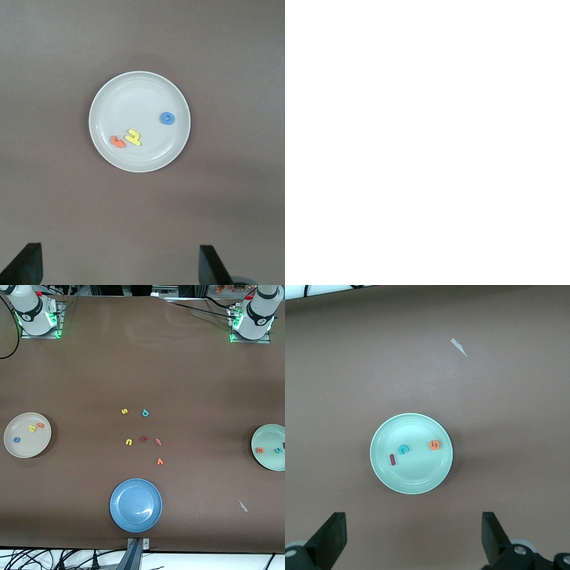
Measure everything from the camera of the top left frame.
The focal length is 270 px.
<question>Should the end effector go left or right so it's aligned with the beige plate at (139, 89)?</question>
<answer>right</answer>
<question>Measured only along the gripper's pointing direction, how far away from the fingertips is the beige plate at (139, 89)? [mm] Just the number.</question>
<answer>378</answer>
